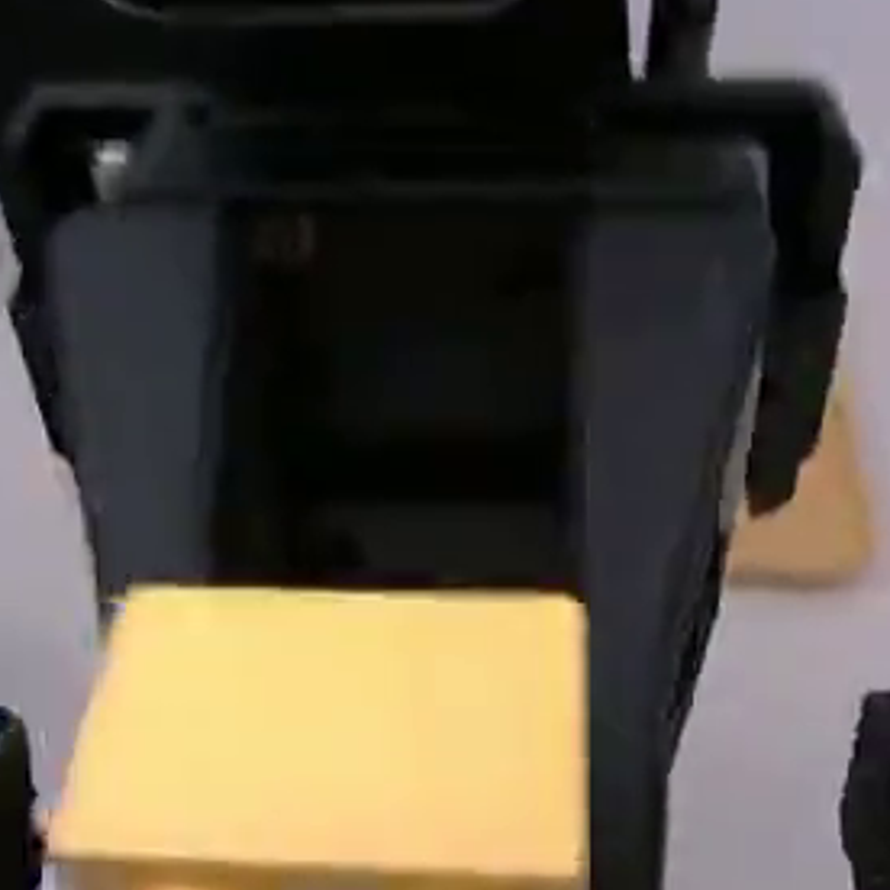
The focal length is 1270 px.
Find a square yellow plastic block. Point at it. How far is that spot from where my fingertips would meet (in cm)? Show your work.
Where the fingertips would meet: at (448, 772), depth ≈ 9.5 cm
Square yellow plastic block: at (346, 762), depth ≈ 7.8 cm
Forward = object depth - fingertip depth = 7.8 - 9.5 = -1.7 cm
Right of the fingertips ≈ -0.6 cm
Down from the fingertips ≈ -0.7 cm
Straight-line distance = √(forward² + right² + down²) = √((-1.7)² + (-0.6)² + (-0.7)²) = 1.9 cm
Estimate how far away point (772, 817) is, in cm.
47.4
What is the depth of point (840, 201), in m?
0.149
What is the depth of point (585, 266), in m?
0.127
